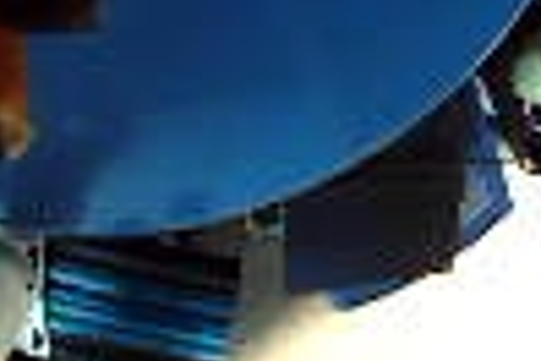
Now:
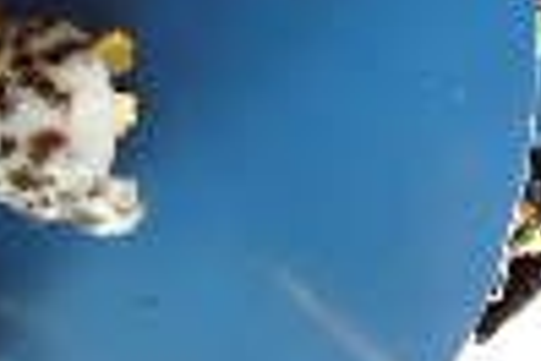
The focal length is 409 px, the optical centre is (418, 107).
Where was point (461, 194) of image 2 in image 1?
out of view
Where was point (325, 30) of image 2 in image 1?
out of view
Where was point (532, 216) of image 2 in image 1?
out of view
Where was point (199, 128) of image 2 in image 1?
out of view
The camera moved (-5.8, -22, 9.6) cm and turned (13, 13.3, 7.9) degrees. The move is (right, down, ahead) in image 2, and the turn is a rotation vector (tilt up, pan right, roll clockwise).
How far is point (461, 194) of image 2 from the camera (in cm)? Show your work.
In image 1: out of view, so can't triangulate
Depth by eye ≈ 36.3 cm
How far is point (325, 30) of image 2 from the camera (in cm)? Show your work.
In image 1: out of view, so can't triangulate
Depth by eye ≈ 28.2 cm
